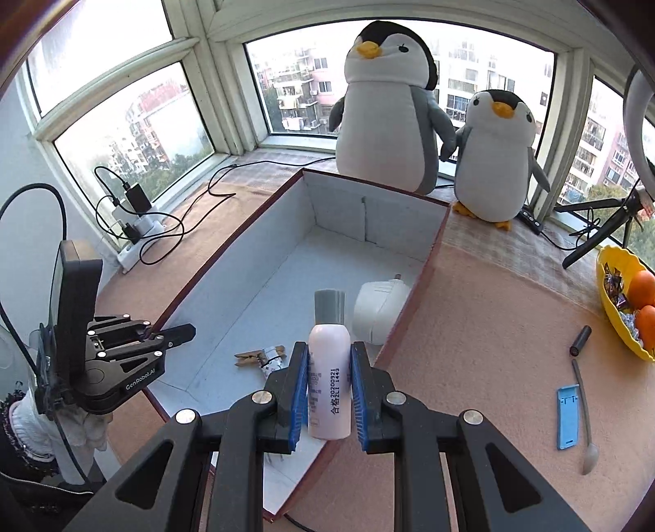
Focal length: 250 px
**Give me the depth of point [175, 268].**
Around 37.9 cm.

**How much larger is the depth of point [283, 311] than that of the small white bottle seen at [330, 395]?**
Roughly 19.7 cm farther from the camera.

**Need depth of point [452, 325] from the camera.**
Maybe 26.2 cm.

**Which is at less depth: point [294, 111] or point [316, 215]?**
It's point [316, 215].

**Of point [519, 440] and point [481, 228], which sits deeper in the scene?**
point [481, 228]

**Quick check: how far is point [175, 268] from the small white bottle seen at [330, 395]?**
39.0 cm

